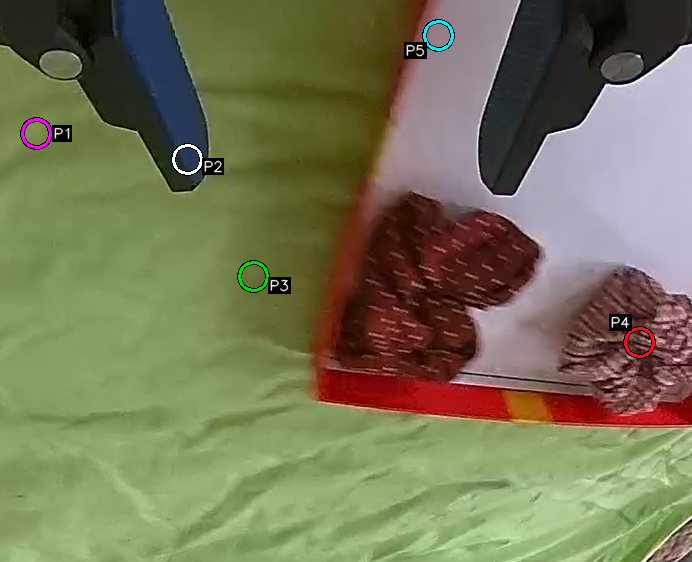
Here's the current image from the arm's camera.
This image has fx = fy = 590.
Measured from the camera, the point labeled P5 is 8 inches away.
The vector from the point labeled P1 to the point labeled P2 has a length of 5 inches.
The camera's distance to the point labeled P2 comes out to 4 inches.
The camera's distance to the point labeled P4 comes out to 11 inches.
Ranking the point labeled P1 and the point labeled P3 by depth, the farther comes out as the point labeled P3.
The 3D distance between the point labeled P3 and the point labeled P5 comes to 5 inches.
